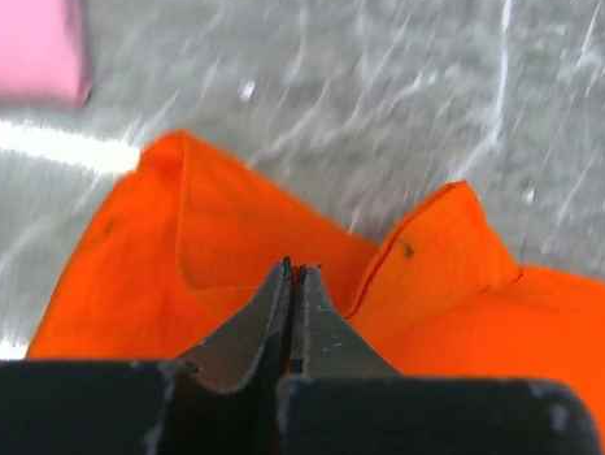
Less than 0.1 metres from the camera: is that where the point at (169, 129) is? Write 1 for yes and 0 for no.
0
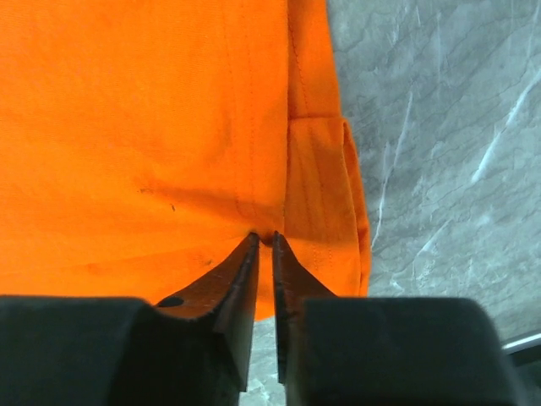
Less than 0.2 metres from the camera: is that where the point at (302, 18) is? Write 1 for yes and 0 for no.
1
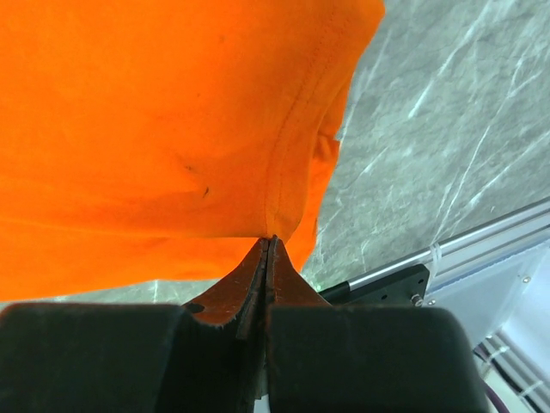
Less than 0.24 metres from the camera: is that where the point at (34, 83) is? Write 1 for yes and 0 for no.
1
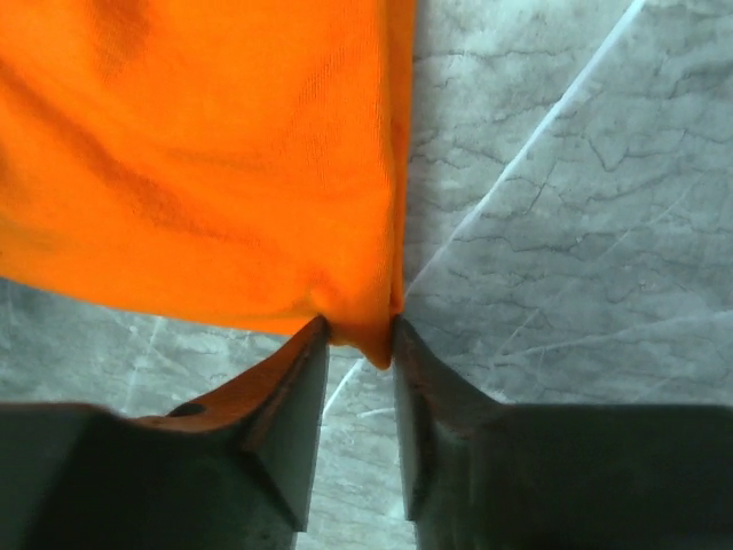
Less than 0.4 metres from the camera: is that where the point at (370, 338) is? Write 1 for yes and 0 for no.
1
